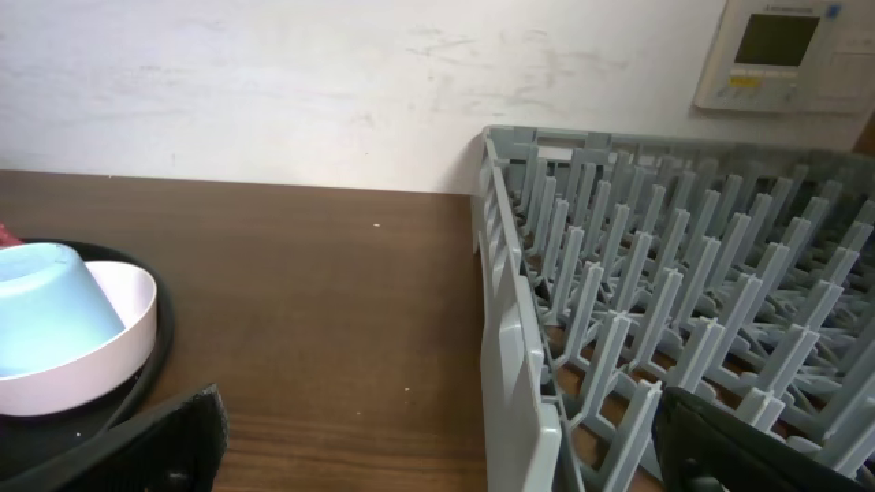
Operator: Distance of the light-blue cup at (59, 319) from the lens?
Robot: 26.5 cm
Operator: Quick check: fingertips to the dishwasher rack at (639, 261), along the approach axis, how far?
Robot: 25.7 cm
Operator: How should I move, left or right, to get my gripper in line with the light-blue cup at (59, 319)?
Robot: Left
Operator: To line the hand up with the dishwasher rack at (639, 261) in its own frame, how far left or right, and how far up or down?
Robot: Right: 16.8 cm, down: 9.4 cm
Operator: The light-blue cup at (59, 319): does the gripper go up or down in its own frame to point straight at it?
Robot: Down
